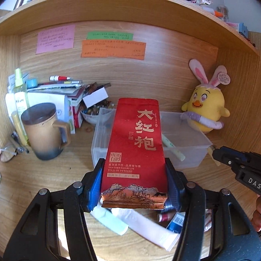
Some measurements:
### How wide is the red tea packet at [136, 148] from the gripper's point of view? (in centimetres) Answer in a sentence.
I'd say 5.2 cm.

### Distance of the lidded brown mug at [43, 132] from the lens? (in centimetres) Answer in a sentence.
It's roughly 19.7 cm from the lens.

